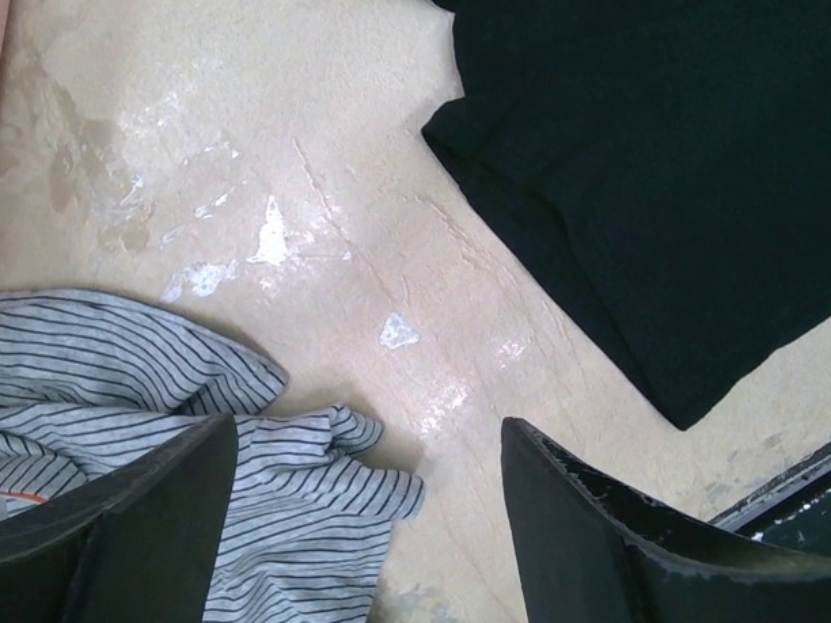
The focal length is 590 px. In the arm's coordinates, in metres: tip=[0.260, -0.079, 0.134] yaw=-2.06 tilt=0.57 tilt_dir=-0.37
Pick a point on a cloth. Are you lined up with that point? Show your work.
Cloth: pixel (698, 148)
Spot straight below the gripper: (399, 308)
Gap right in the picture ≈ 0.122 m
Gap up in the picture ≈ 0.072 m
Picture right, in the arm's axes = (cos(yaw), sin(yaw)) = (cos(-2.06), sin(-2.06)) = (-0.470, -0.883)
Picture up, in the arm's axes = (-sin(yaw), cos(yaw)) = (0.883, -0.470)
Move = gap right × picture right + gap up × picture up = 0.122 × (-0.470, -0.883) + 0.072 × (0.883, -0.470) = (0.006, -0.142) m
Target = tip + move = (0.260, -0.079) + (0.006, -0.142) = (0.266, -0.221) m
Distance to move = √(0.006² + (-0.142)²) = 0.142 m
Lined up (within 0.02 m)? 0.142 ≥ 0.02, so no
